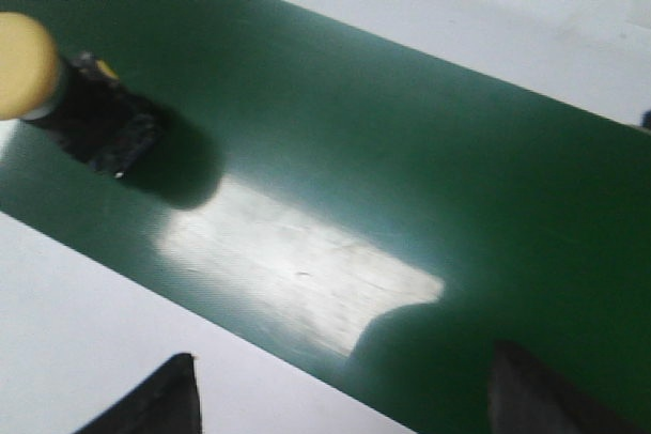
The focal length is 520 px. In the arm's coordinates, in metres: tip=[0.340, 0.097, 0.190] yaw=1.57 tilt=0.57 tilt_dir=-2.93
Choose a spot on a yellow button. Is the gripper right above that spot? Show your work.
Yellow button: pixel (29, 58)
Where the gripper would land: (384, 370)
Error right in the image ≈ -0.089 m
Error up in the image ≈ 0.090 m
Image right, in the arm's axes = (cos(yaw), sin(yaw)) = (cos(1.57), sin(1.57)) = (0.001, 1.000)
Image up, in the arm's axes = (-sin(yaw), cos(yaw)) = (-1.000, 0.001)
Move = error right · image right + error up · image up = -0.089 · (0.001, 1.000) + 0.090 · (-1.000, 0.001) = (-0.090, -0.089) m
New position = tip + move = (0.340, 0.097) + (-0.090, -0.089) = (0.250, 0.008) m
Length of the move = √((-0.090)² + (-0.089)²) = 0.127 m
Lined up (within 0.02 m)? 0.127 ≥ 0.02, so no
